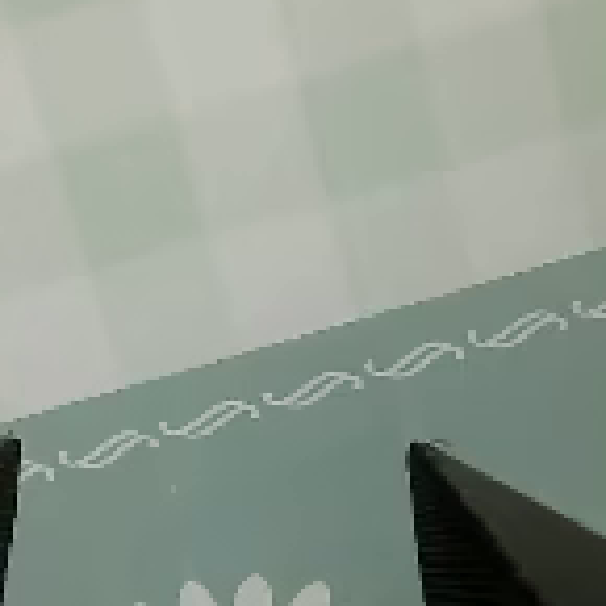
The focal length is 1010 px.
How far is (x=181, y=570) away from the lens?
0.332m

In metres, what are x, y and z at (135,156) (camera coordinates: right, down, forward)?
(-0.051, -0.045, 0.306)

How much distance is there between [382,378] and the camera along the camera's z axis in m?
0.329

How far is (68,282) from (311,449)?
0.096 m

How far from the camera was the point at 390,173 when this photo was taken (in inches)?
12.49

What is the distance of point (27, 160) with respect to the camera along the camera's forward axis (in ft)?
0.990

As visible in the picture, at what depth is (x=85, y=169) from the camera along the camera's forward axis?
1.000ft

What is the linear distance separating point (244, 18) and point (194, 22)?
0.015 metres

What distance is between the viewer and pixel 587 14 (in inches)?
12.45

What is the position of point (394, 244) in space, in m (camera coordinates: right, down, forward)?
(0.029, -0.019, 0.322)

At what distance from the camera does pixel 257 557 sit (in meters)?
0.335

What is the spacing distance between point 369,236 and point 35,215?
4.12 inches

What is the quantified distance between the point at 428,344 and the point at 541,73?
0.300 ft

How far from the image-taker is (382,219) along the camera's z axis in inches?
12.59

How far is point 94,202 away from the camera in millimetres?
307

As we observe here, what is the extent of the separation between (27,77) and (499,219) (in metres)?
0.153

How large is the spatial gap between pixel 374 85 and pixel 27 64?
10.5 cm

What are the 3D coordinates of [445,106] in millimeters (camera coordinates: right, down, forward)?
(44, -61, 316)
